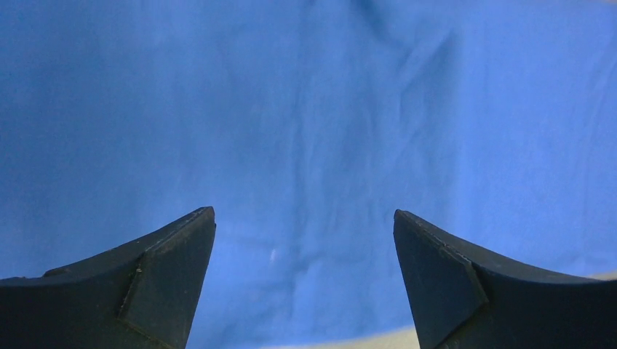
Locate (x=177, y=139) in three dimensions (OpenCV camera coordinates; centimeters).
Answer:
(-9.6, -2.8, 23.1)

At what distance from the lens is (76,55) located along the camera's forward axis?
0.667 ft

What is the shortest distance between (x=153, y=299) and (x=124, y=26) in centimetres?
20.0

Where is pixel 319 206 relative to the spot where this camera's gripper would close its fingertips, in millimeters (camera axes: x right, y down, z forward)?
(11, 6, 109)

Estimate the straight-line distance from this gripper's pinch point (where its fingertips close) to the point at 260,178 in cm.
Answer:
10.6

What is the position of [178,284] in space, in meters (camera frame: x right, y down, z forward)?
(-0.044, 0.037, 0.107)

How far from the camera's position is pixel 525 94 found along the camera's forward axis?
266mm

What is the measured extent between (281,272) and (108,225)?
0.133m

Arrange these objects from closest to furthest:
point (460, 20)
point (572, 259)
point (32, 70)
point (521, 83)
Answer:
point (32, 70)
point (460, 20)
point (521, 83)
point (572, 259)

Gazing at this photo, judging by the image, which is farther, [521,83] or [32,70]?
[521,83]

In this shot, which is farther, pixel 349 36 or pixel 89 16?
pixel 349 36

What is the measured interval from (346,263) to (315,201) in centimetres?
6.0

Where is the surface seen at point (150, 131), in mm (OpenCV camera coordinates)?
(-113, -32, 224)

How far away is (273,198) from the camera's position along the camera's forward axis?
0.252 m

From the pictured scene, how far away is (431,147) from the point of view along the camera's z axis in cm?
24.6

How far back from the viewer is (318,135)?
25.2 cm

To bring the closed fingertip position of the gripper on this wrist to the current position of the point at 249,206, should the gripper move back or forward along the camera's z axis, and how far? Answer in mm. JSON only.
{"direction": "forward", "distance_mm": 99}

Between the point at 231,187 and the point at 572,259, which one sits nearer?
the point at 231,187

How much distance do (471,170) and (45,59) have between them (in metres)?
0.310

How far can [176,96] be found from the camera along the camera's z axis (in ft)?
0.748

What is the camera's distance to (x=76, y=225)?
0.215 m

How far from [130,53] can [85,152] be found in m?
0.074

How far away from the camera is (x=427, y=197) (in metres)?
0.252

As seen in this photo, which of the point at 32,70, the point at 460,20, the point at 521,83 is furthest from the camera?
the point at 521,83

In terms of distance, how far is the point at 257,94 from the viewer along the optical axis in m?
0.246

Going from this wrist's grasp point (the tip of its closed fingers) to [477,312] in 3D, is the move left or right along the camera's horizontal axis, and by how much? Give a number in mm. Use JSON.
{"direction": "right", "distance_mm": 44}

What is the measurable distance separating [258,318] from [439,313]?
0.634 ft
